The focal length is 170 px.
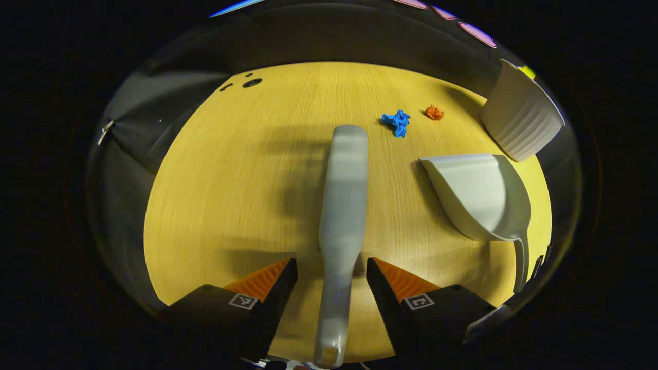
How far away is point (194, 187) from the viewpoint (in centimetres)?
18.5

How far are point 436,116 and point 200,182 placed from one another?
414mm

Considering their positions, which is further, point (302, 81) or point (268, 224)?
point (302, 81)

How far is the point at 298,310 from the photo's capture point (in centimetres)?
12.4

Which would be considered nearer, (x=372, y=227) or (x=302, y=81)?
(x=372, y=227)

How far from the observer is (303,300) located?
0.424 feet

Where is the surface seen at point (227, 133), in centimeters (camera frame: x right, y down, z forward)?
(-16.9, -10.4, 22.5)

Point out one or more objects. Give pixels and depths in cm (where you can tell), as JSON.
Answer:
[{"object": "blue scrap", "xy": [397, 122], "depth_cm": 20.6}, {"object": "orange scrap", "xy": [434, 112], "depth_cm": 22.7}, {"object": "broom", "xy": [343, 205]}]

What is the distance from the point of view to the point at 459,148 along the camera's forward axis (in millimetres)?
210

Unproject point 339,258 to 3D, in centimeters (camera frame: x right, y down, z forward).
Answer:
(0.8, 5.5, 10.5)

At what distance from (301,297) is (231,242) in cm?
10.4

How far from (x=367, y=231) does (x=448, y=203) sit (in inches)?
4.09

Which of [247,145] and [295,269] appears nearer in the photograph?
[295,269]

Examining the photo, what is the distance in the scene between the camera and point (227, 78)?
0.346 metres

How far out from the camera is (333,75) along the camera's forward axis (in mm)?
296

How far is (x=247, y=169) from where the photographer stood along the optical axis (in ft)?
0.639

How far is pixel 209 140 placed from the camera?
0.728 ft

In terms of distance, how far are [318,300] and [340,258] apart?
81mm
